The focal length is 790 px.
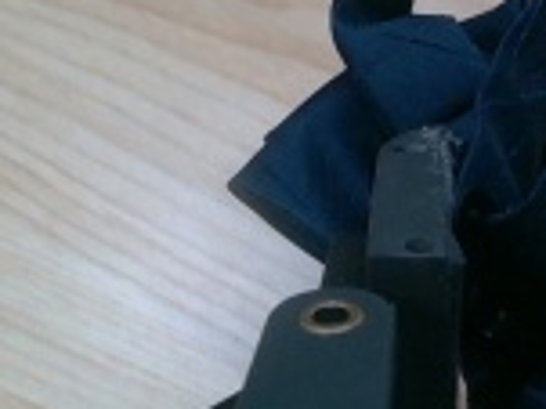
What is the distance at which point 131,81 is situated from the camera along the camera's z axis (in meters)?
0.209

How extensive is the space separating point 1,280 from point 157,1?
8.7 cm

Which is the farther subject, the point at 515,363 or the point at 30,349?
the point at 30,349

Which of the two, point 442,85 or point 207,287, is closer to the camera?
point 442,85

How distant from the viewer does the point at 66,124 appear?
0.671 feet

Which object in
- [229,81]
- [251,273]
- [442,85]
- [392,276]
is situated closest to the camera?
[392,276]

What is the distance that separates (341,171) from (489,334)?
0.041 m

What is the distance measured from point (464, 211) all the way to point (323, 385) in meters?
0.037

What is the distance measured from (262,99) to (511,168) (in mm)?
108

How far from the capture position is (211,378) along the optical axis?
0.158 m

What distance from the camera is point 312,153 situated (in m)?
0.126

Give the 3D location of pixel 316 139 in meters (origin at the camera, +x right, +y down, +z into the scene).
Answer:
(0.007, -0.010, 0.127)

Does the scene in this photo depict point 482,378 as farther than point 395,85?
No

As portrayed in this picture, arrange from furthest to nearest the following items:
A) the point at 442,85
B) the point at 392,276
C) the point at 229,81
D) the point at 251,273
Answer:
the point at 229,81 → the point at 251,273 → the point at 442,85 → the point at 392,276

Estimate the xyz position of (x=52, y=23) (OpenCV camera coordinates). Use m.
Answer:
(-0.058, -0.049, 0.228)

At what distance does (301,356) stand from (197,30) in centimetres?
16.0

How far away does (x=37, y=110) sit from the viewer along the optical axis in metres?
0.210

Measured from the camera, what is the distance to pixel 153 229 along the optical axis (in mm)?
181

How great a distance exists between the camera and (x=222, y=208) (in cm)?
18.0

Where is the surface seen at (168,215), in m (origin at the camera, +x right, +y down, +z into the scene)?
(-0.022, 0.002, 0.182)

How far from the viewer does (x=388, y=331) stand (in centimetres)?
6.9

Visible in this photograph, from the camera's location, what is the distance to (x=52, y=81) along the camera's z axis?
0.215 m
